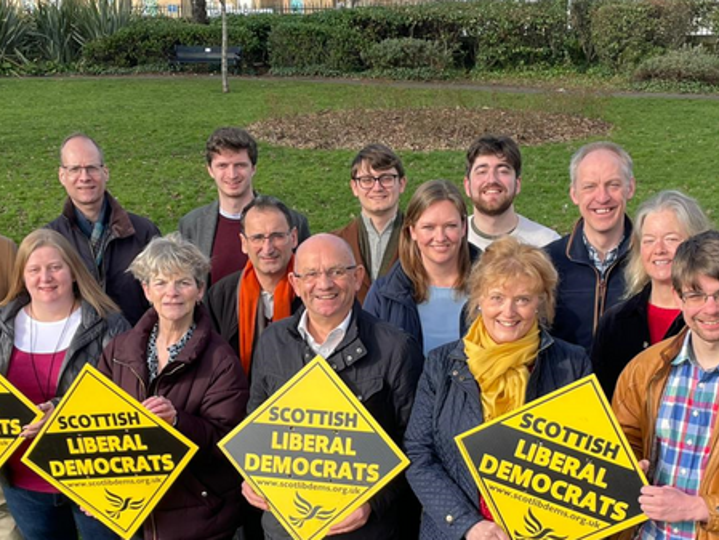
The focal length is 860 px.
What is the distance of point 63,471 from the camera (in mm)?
3974

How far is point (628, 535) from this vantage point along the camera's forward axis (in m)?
3.46

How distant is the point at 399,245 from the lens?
4578mm

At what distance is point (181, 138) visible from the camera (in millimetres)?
17265

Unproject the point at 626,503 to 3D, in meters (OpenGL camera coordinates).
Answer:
(1.01, -0.89, -3.24)

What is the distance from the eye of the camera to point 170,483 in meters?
3.91

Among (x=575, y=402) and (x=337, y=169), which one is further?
(x=337, y=169)

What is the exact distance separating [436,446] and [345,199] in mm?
9079

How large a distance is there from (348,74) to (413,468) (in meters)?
25.7

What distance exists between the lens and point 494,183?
4.95 meters

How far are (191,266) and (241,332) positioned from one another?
53 cm

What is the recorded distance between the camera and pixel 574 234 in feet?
14.7

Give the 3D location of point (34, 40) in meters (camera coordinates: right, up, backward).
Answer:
(-11.06, 7.80, -29.80)

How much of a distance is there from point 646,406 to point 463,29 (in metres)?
27.5

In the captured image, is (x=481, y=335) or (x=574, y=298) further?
(x=574, y=298)

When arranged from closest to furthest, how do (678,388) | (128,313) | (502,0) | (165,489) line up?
(678,388) → (165,489) → (128,313) → (502,0)

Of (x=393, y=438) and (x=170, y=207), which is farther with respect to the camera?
(x=170, y=207)

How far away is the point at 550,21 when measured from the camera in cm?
2876

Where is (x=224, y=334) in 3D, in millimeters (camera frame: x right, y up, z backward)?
(-702, -335, -4541)

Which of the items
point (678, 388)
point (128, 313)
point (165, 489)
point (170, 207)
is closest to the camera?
point (678, 388)

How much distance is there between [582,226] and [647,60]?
22300 mm

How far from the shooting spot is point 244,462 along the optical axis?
12.3 ft

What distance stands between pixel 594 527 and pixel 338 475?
41.7 inches
